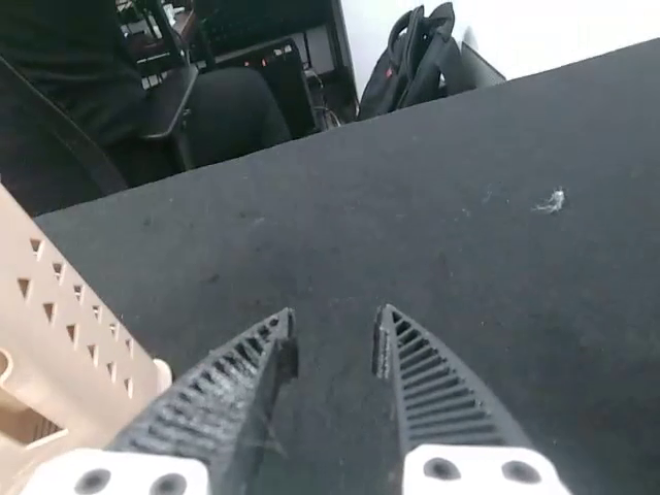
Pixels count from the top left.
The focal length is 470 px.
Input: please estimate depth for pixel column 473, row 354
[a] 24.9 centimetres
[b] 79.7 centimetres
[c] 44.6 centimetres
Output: a
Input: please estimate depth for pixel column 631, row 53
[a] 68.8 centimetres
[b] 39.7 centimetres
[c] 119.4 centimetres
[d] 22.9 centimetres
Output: b
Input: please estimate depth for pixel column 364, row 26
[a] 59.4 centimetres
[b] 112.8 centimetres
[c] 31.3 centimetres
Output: b
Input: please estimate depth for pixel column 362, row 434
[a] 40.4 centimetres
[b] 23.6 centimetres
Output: b
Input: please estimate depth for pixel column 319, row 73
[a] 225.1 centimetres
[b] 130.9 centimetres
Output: b
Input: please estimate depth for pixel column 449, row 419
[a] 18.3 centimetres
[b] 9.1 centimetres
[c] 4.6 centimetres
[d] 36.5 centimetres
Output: b
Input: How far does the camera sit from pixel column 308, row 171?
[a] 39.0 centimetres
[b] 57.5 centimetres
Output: a
